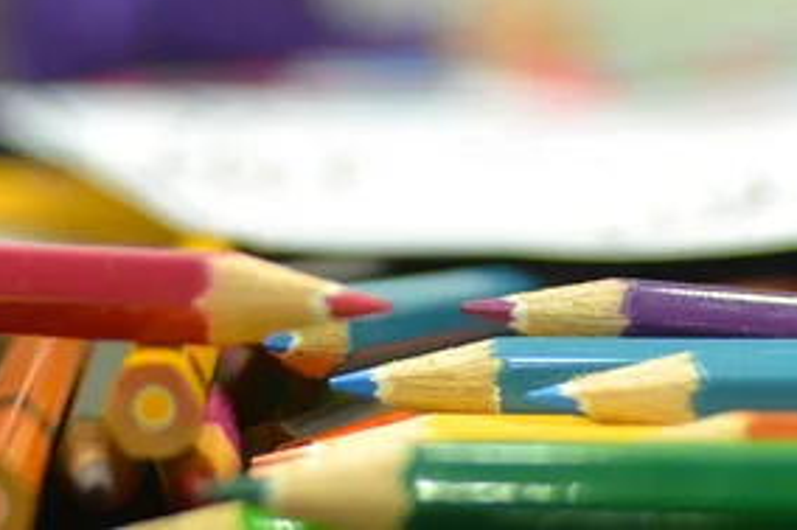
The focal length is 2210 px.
depth reading for the yellow pencil at pixel [467, 433] ... 0.245m
estimated width of the blue pencil at pixel [500, 371] ... 0.008m
camera range to the blue pencil at pixel [500, 371] ... 0.258m
the purple pencil at pixel [784, 318] range from camera ... 0.273m
